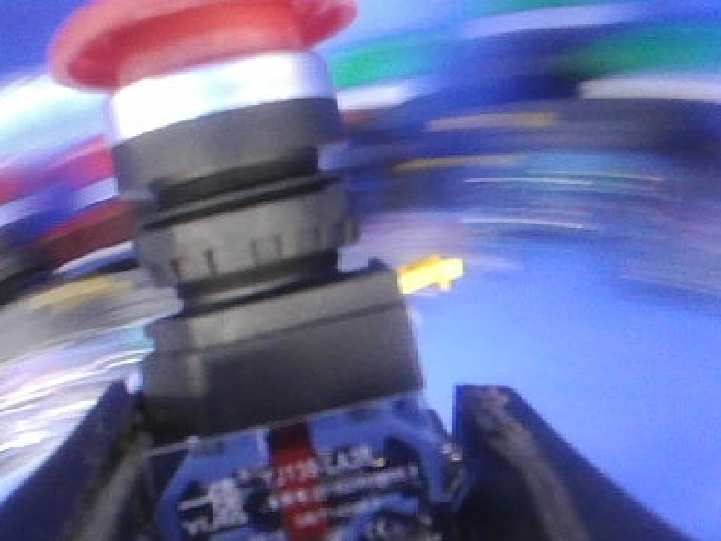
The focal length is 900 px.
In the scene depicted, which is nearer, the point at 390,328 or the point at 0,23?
the point at 390,328

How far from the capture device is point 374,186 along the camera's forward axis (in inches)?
11.13

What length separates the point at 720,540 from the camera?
274 millimetres

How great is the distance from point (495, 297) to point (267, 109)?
0.193m

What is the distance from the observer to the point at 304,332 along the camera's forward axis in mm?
100

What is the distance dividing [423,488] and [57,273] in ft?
0.649

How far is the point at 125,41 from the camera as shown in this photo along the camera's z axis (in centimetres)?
9.9

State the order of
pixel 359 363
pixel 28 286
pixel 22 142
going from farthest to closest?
pixel 22 142, pixel 28 286, pixel 359 363

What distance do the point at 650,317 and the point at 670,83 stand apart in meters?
0.070

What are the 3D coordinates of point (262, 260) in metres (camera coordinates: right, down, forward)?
(-0.011, -0.001, 0.102)

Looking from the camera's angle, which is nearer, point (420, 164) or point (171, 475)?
point (171, 475)

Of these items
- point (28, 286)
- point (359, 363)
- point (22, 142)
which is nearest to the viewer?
point (359, 363)

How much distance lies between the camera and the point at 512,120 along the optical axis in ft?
0.912

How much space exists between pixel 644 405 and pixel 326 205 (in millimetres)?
204

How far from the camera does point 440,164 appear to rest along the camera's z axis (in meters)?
0.281

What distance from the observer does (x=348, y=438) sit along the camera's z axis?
0.100m

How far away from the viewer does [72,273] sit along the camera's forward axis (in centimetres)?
27.0

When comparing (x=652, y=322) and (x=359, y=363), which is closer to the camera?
(x=359, y=363)

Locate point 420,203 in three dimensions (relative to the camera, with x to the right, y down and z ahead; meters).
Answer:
(0.019, -0.021, 0.283)

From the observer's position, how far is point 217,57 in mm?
100

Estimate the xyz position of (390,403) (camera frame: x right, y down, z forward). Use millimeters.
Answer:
(3, 15, 100)

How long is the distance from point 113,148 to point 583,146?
19.6 centimetres

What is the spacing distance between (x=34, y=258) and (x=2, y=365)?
0.110 feet
